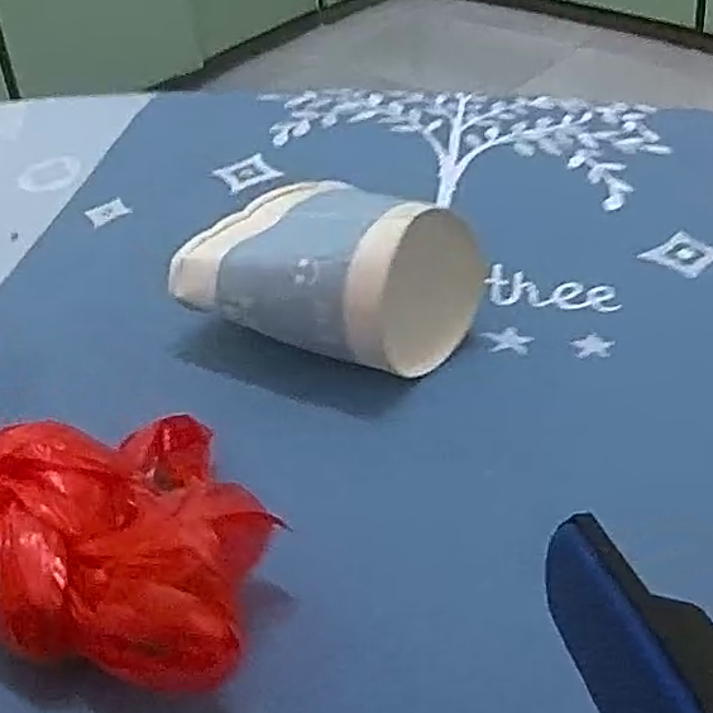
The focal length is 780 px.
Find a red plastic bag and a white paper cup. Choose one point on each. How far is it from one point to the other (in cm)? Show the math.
Red plastic bag: pixel (118, 554), depth ~ 14.8 cm
White paper cup: pixel (329, 268), depth ~ 21.3 cm
Offset in the image plane ~ 7.6 cm
Depth offset = 21.3 - 14.8 = 6.5 cm
Straight-line distance = sqrt(offset in the image plane**2 + depth offset**2) = sqrt(7.6**2 + 6.5**2) = 10.0 cm
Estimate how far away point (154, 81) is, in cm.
172.5
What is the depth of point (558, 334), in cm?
23.9
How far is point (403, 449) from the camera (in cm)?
21.2
